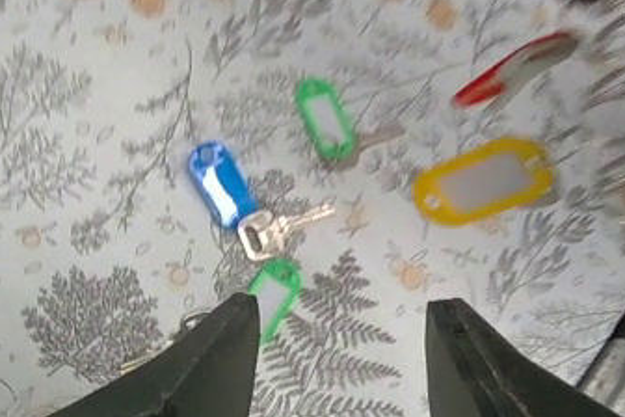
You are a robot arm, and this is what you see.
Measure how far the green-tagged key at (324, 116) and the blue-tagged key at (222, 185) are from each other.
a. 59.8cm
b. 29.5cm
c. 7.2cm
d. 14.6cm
c
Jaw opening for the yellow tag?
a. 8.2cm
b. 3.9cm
b
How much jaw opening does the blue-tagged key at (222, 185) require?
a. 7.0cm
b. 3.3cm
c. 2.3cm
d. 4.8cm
c
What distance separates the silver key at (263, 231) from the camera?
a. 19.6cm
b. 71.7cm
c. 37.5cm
c
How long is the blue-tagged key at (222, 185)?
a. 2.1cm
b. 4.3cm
b
